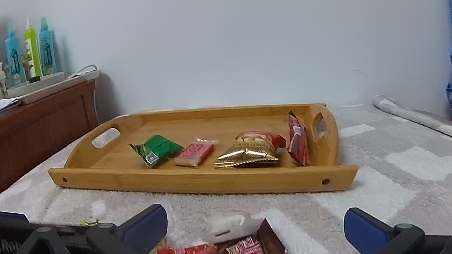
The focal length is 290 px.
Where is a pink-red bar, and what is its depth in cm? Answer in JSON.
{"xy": [195, 153], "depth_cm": 35.7}
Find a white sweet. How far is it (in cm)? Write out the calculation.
Pixel: (229, 223)
Edges: (232, 211), (235, 239)
Size in the image = sqrt((235 - 232)^2 + (239 - 211)^2) = 28 px
Physical size ≈ 2.1 cm
Distance from the camera = focal length * physical size / size in the image = 290 * 2.1 / 28 = 21.8 cm
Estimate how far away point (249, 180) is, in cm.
27.9
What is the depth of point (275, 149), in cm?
32.9
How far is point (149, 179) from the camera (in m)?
0.294
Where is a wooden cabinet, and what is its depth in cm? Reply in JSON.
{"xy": [17, 132], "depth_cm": 43.3}
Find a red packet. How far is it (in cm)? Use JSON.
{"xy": [298, 145], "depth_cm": 30.9}
